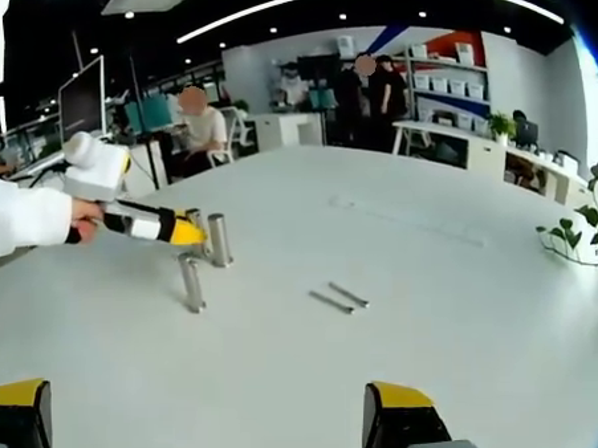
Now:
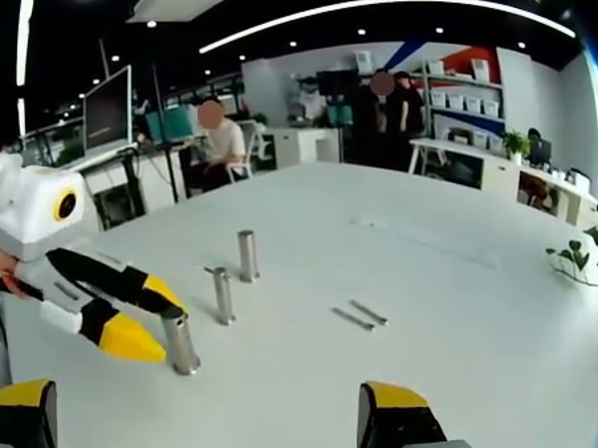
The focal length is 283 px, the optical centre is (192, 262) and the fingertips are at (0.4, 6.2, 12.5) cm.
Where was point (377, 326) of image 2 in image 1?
[357, 309]
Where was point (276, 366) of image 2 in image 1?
[251, 353]
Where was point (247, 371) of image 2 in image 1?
[221, 360]
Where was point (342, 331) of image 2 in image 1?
[321, 315]
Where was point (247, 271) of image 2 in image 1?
[219, 255]
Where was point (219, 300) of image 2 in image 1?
[187, 286]
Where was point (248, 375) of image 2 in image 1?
[222, 364]
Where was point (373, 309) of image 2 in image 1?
[353, 291]
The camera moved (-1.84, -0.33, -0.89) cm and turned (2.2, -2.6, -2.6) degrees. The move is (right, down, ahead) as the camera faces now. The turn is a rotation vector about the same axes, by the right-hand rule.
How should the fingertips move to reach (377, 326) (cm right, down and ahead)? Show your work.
In image 1: (357, 309)
Lens distortion: too large to triangulate
Estimated depth ~ 23.4 cm
Right of the camera ~ 18.5 cm
Down from the camera ~ 6.5 cm
Offset = (right, down, depth) - fingertips = (18.5, 6.5, 23.4) - (0.4, 6.2, 12.5) = (18.1, 0.3, 10.9) cm
Between the fingers? no
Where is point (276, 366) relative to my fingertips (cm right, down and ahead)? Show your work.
In image 1: (251, 353)
Lens distortion: too large to triangulate
Estimated depth ~ 22.5 cm
Right of the camera ~ 7.3 cm
Down from the camera ~ 9.0 cm
Offset = (right, down, depth) - fingertips = (7.3, 9.0, 22.5) - (0.4, 6.2, 12.5) = (6.9, 2.8, 10.0) cm
Between the fingers? no
